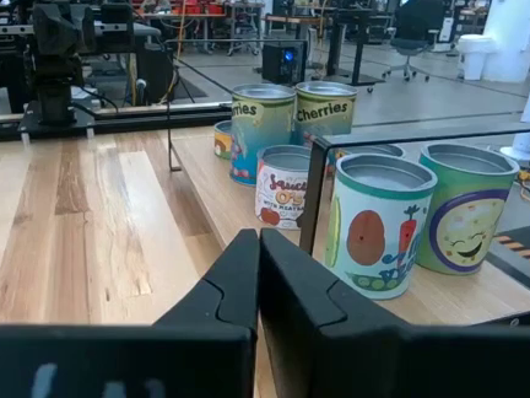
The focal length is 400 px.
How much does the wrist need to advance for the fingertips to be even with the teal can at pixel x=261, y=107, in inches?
12.2
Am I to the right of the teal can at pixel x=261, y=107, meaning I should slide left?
nope
